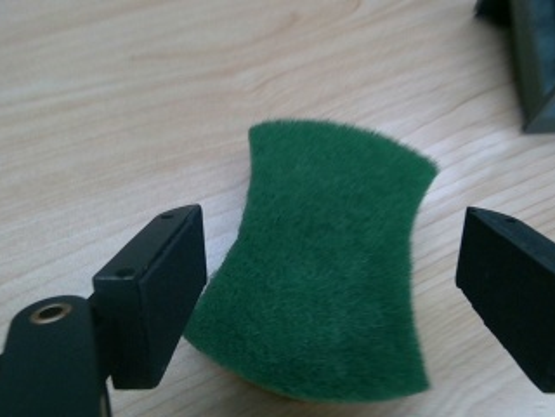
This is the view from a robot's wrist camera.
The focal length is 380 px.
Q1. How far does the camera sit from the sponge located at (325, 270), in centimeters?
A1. Maybe 14 centimeters.

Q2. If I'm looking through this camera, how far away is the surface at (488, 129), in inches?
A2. The depth is 7 inches.

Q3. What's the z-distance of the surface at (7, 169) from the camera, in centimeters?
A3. Close to 17 centimeters.

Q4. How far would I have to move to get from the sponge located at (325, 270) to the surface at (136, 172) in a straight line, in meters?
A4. Around 0.10 meters, point to point.

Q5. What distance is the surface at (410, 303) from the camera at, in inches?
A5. The depth is 5 inches.

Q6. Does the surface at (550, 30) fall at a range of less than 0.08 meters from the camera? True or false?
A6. False

